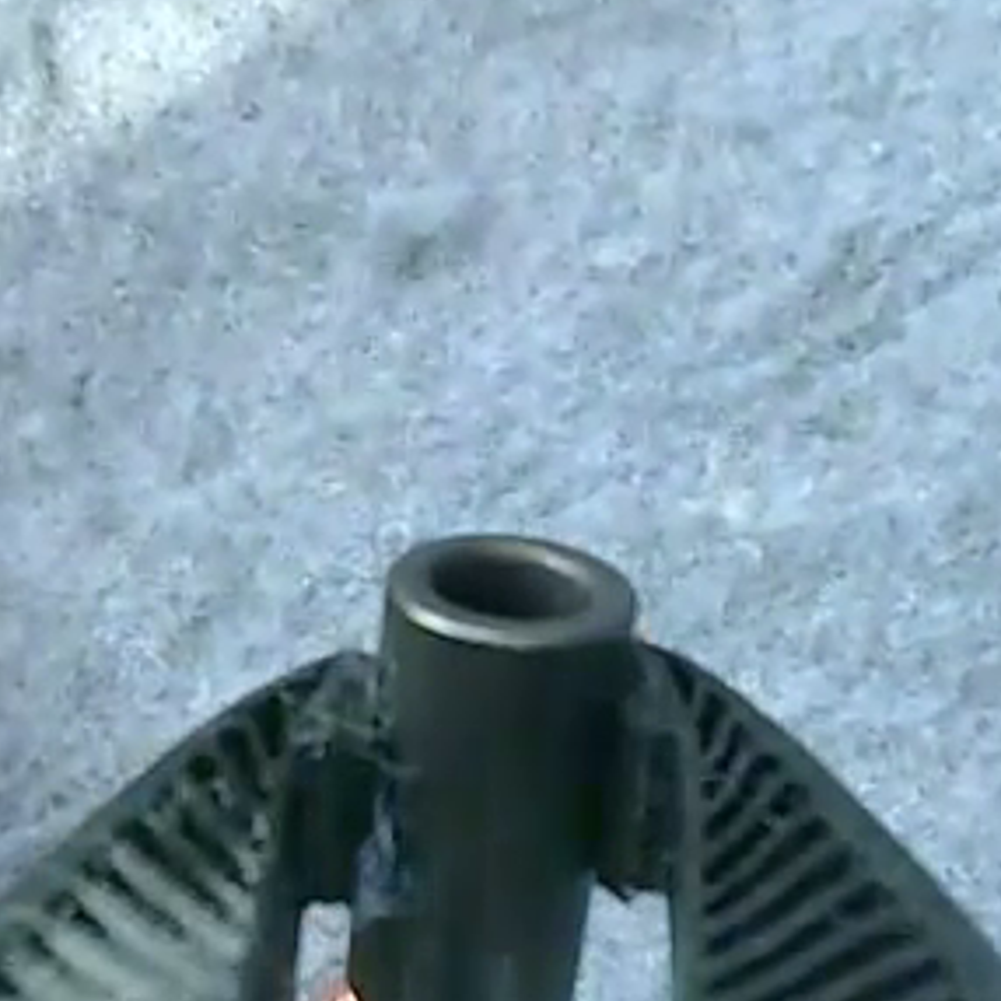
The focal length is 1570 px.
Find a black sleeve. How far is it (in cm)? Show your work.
Position in the image: (484, 831)
Edge pixels: (381, 780), (617, 813)
Size in the image = √((617 − 381)² + (813 − 780)²) = 238 px
Actual size ≈ 1.7 cm
Depth = focal length × actual size / size in the image = 1570 × 1.7 / 238 = 11.2 cm
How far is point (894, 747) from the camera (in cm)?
17.4
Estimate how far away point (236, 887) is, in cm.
9.5
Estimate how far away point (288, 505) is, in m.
0.201
